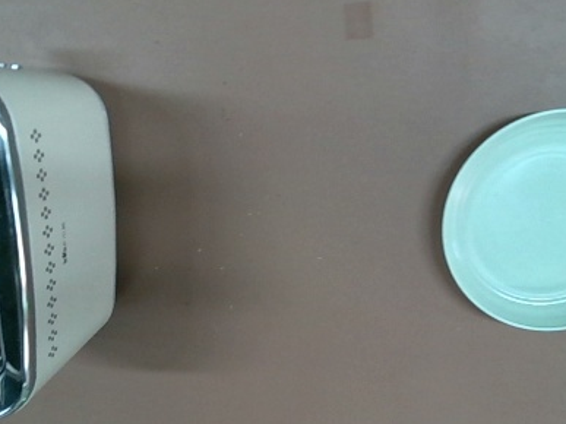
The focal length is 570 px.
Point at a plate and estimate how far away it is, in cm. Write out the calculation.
Pixel: (562, 206)
Opposite edges: (559, 110), (559, 329)
Apparent size = 329 − 110 = 219 px
True size ≈ 19.7 cm
Depth = focal length × true size / apparent size = 570 × 19.7 / 219 = 51.3 cm
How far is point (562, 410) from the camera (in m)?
0.56
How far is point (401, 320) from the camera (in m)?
0.55
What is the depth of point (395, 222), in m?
0.52
